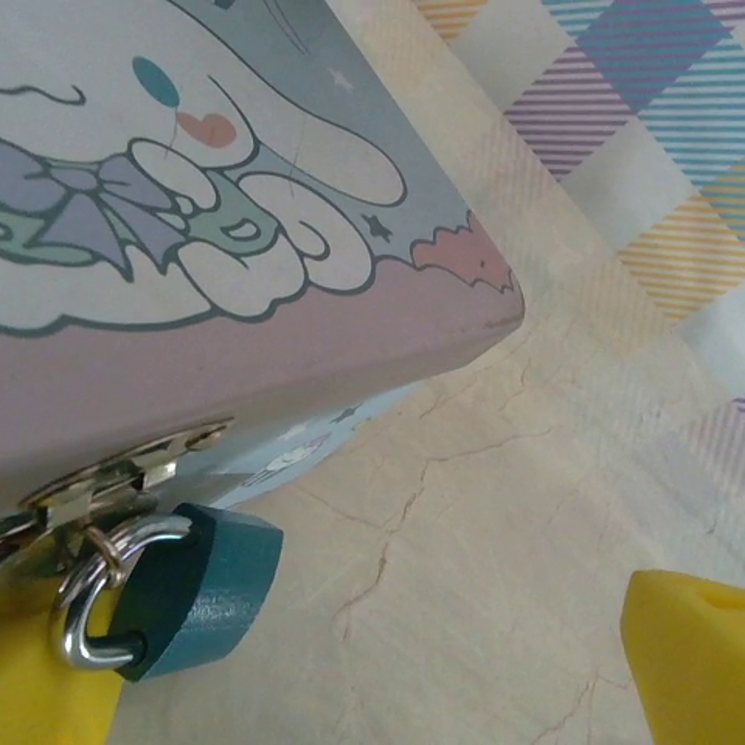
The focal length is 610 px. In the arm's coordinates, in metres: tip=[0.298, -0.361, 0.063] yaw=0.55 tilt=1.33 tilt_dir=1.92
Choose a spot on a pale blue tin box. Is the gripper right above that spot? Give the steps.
Pale blue tin box: at (179, 202)
Where the gripper would land: (228, 687)
Offset right in the picture ≈ -0.053 m
Offset up in the picture ≈ 0.021 m
Picture right, in the arm's axes = (cos(yaw), sin(yaw)) = (cos(0.55), sin(0.55)) = (0.853, 0.523)
Picture up, in the arm's axes = (-sin(yaw), cos(yaw)) = (-0.523, 0.853)
Move = offset right × picture right + offset up × picture up = -0.053 × (0.853, 0.523) + 0.021 × (-0.523, 0.853) = (-0.056, -0.010) m
New position = tip + move = (0.298, -0.361) + (-0.056, -0.010) = (0.242, -0.371) m
Distance to move = √((-0.056)² + (-0.010)²) = 0.057 m
Lined up (within 0.02 m)? 0.057 ≥ 0.02, so no
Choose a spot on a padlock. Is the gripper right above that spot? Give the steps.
Padlock: at (202, 590)
Where the gripper would land: (228, 687)
Offset right in the picture ≈ -0.026 m
Offset up in the picture ≈ -0.005 m (measured parallel to the ground, though from here the point appears above the landing spot)
Picture right, in the arm's axes = (cos(yaw), sin(yaw)) = (cos(0.55), sin(0.55)) = (0.853, 0.523)
Picture up, in the arm's axes = (-sin(yaw), cos(yaw)) = (-0.523, 0.853)
Move = offset right × picture right + offset up × picture up = -0.026 × (0.853, 0.523) + (-0.005) × (-0.523, 0.853) = (-0.020, -0.018) m
New position = tip + move = (0.298, -0.361) + (-0.020, -0.018) = (0.278, -0.379) m
Distance to move = √((-0.020)² + (-0.018)²) = 0.027 m
Lined up (within 0.02 m)? 0.027 ≥ 0.02, so no
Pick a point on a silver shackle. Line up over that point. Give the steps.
Silver shackle: at (93, 598)
Where the gripper would land: (228, 687)
Offset right in the picture ≈ -0.039 m
Offset up in the picture ≈ -0.009 m (measured parallel to the ground, though from here the point appears above the landing spot)
Picture right, in the arm's axes = (cos(yaw), sin(yaw)) = (cos(0.55), sin(0.55)) = (0.853, 0.523)
Picture up, in the arm's axes = (-sin(yaw), cos(yaw)) = (-0.523, 0.853)
Move = offset right × picture right + offset up × picture up = -0.039 × (0.853, 0.523) + (-0.009) × (-0.523, 0.853) = (-0.029, -0.028) m
New position = tip + move = (0.298, -0.361) + (-0.029, -0.028) = (0.269, -0.389) m
Distance to move = √((-0.029)² + (-0.028)²) = 0.040 m
Lined up to begin with (within 0.02 m)? 0.040 ≥ 0.02, so no
